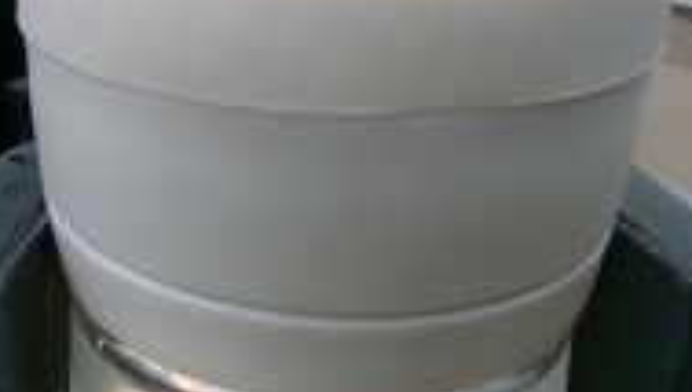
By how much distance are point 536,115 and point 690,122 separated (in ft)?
5.440

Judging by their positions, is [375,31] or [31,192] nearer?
[375,31]

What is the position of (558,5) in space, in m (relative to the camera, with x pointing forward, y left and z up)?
(0.059, -0.015, 0.014)

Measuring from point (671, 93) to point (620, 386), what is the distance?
5.319ft

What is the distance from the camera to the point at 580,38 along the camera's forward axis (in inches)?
2.42

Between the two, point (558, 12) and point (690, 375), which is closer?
point (558, 12)

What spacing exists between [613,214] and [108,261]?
0.157 feet

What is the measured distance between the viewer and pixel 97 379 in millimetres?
78

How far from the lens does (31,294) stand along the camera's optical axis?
0.254ft

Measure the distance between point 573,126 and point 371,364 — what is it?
0.025 metres

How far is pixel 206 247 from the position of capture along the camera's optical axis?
0.208ft

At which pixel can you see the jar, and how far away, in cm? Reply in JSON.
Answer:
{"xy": [346, 192], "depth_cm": 6.1}

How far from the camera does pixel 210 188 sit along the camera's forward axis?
6.1 centimetres

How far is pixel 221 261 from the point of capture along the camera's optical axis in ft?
0.210

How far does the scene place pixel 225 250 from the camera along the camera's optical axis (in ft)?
0.208

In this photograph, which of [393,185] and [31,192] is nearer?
[393,185]

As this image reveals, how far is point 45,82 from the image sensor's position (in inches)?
2.57

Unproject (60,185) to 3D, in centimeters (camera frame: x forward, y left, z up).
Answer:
(7.0, 2.6, 0.1)
